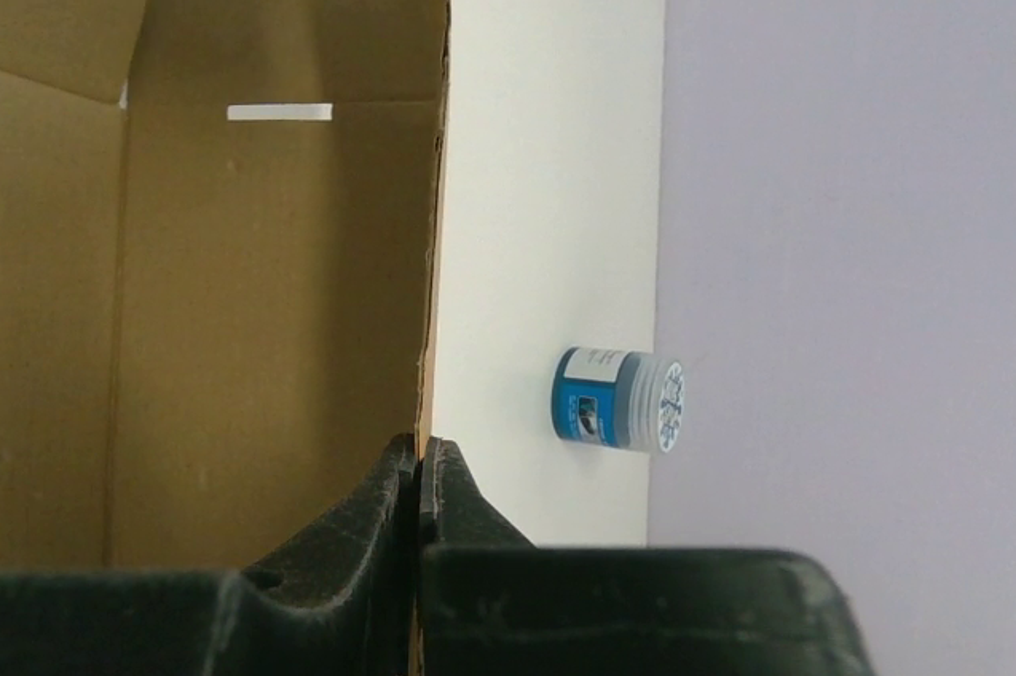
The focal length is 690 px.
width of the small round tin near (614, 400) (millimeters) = 83
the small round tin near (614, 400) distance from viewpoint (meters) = 0.427
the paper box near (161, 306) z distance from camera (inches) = 7.8
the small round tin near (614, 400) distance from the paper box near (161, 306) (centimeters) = 29.6
